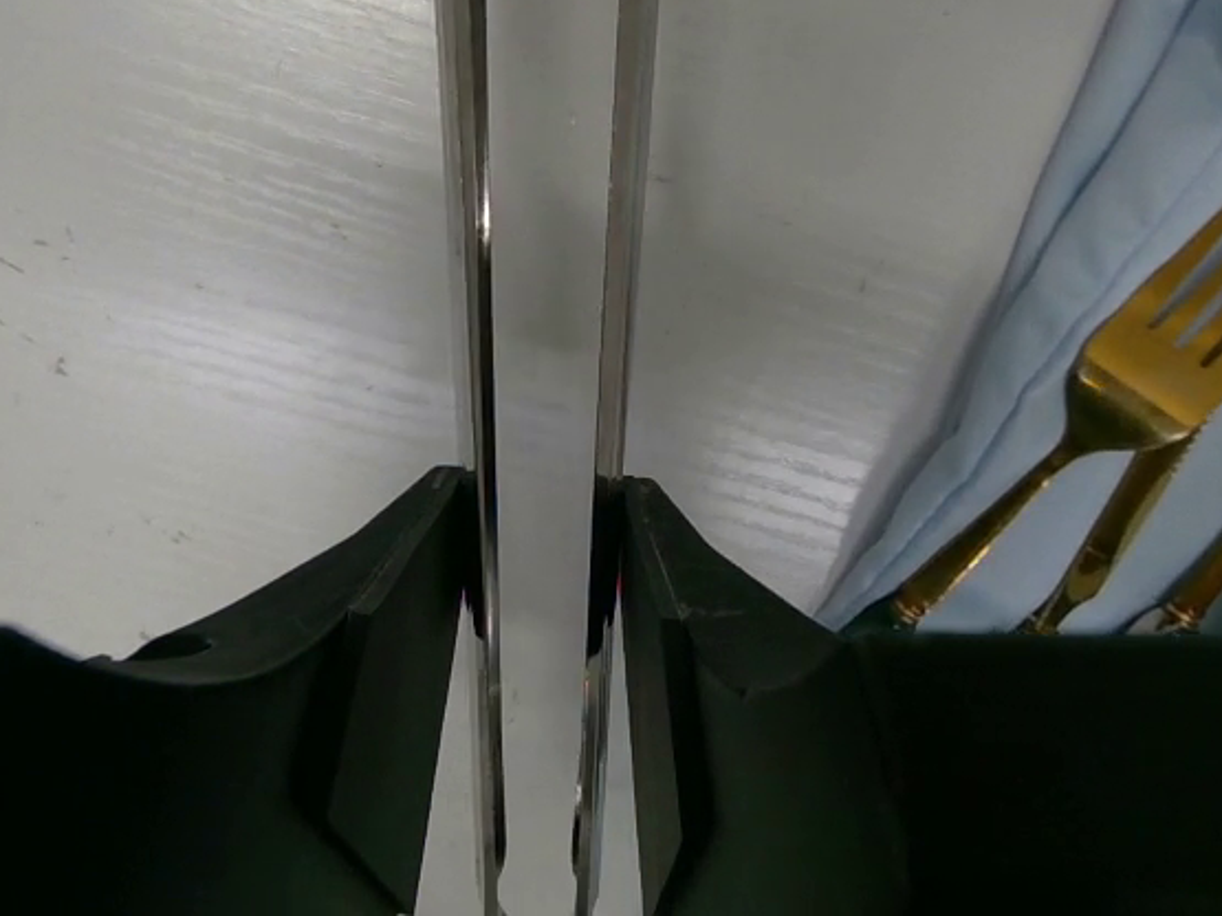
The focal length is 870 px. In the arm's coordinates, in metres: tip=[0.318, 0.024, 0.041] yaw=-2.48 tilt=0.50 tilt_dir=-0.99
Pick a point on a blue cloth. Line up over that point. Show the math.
Blue cloth: at (1172, 124)
Where the gripper would land: (537, 418)
Offset right in the image ≈ 0.108 m
Offset up in the image ≈ 0.060 m
Image right, in the arm's axes = (cos(yaw), sin(yaw)) = (cos(-2.48), sin(-2.48)) = (-0.789, -0.614)
Image up, in the arm's axes = (-sin(yaw), cos(yaw)) = (0.614, -0.789)
Move = offset right × image right + offset up × image up = 0.108 × (-0.789, -0.614) + 0.060 × (0.614, -0.789) = (-0.048, -0.114) m
Target = tip + move = (0.318, 0.024) + (-0.048, -0.114) = (0.270, -0.090) m
Distance to move = √((-0.048)² + (-0.114)²) = 0.124 m
Already lined up (within 0.02 m)? 0.124 ≥ 0.02, so no
